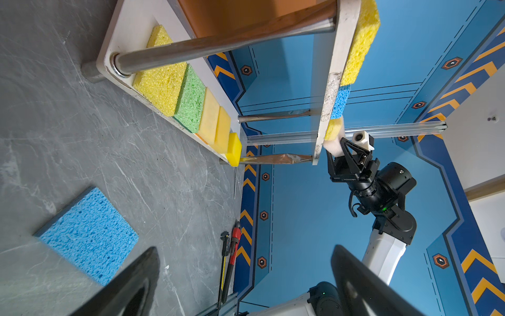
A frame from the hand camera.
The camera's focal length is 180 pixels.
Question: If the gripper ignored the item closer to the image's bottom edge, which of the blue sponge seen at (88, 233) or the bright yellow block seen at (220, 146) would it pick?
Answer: the bright yellow block

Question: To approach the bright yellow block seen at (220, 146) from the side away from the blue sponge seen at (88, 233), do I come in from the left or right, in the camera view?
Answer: right

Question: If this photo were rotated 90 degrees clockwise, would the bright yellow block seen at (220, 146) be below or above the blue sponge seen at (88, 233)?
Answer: below

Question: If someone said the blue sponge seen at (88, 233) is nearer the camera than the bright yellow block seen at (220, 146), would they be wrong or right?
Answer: right

